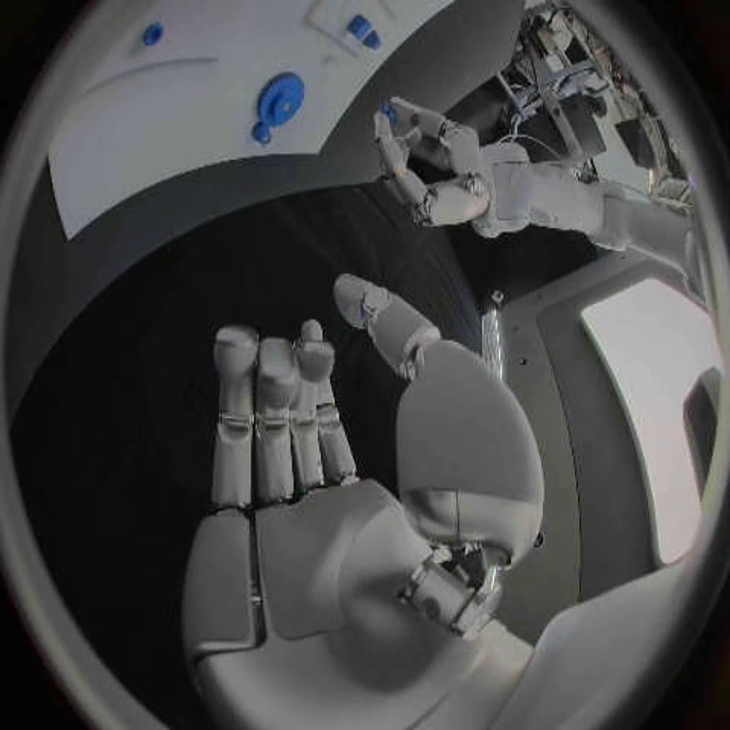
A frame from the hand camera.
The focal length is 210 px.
Check if pixel column 283, row 184 is closer to camera than pixel column 536, row 384. Return a boolean.
True
How far from the camera would you say pixel column 537, row 355 is?
1.896 m
From the camera's point of view, which is nearer: pixel column 279, row 160 or pixel column 537, row 338?
Pixel column 279, row 160
What distance separates pixel column 269, row 158 from the camera?
0.243 m
What distance is pixel column 347, row 166 from the camera at?
0.457 m
